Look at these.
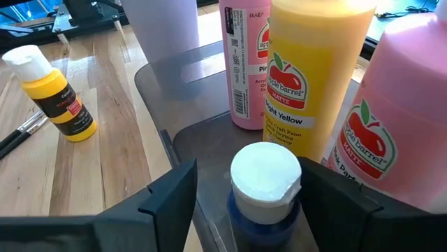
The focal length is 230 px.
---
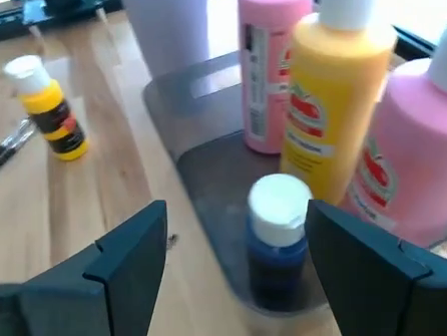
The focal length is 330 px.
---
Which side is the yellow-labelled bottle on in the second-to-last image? Left.
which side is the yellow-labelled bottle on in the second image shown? Left.
